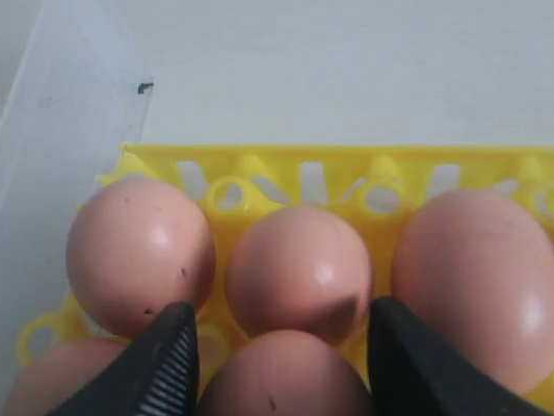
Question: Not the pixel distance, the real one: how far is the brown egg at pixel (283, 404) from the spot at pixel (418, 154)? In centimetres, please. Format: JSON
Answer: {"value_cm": 10.4}

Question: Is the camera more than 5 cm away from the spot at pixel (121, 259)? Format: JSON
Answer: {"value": true}

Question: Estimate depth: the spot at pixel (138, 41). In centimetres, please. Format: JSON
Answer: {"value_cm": 25.7}

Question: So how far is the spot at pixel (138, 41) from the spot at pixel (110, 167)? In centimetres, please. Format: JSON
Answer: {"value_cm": 7.3}

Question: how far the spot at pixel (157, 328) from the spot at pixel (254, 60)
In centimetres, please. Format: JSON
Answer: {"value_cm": 17.0}

